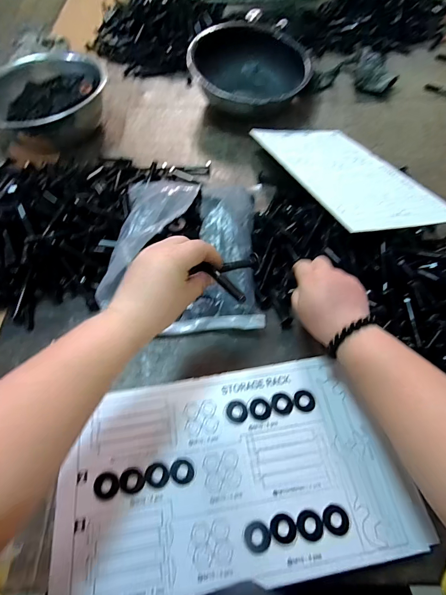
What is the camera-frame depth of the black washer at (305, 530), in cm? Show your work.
Opposite edges: (309, 509), (309, 541)
True size across the view ≈ 2.9 cm
Size in the image = 541 - 509 = 32 px
Focal length ≈ 320 px
Depth = focal length · true size / size in the image = 320 · 2.9 / 32 = 29.0 cm
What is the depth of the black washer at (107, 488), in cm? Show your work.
Opposite edges: (106, 471), (106, 500)
True size across the view ≈ 2.8 cm
Size in the image = 500 - 471 = 29 px
Depth = focal length · true size / size in the image = 320 · 2.8 / 29 = 30.9 cm
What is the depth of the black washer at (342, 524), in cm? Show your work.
Opposite edges: (336, 505), (336, 536)
True size across the view ≈ 2.9 cm
Size in the image = 536 - 505 = 31 px
Depth = focal length · true size / size in the image = 320 · 2.9 / 31 = 29.9 cm
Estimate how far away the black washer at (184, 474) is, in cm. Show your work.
Opposite edges: (182, 459), (182, 485)
True size across the view ≈ 2.6 cm
Size in the image = 485 - 459 = 26 px
Depth = focal length · true size / size in the image = 320 · 2.6 / 26 = 32.0 cm
